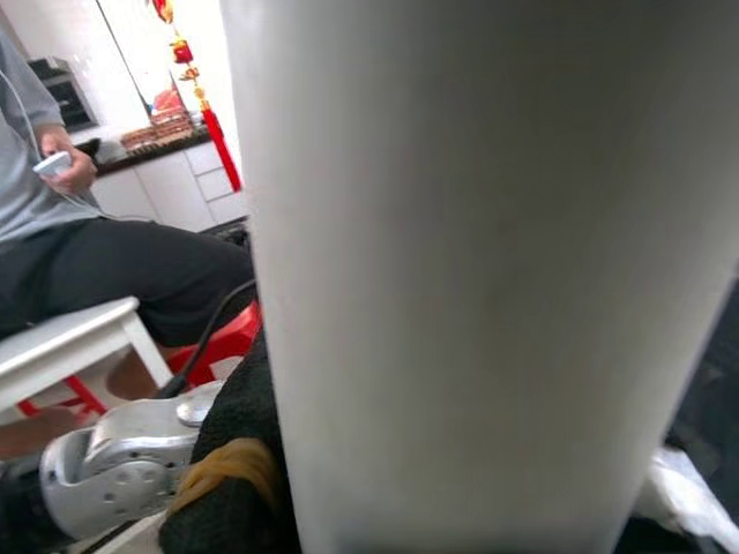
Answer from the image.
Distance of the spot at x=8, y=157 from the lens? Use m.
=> roughly 0.900 m
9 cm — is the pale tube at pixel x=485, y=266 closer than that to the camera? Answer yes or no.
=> yes
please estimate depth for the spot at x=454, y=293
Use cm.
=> roughly 5.3 cm
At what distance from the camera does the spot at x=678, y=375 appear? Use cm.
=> roughly 6.2 cm
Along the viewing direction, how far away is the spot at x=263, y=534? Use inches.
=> roughly 2.6 in
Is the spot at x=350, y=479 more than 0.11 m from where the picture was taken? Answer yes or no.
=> no
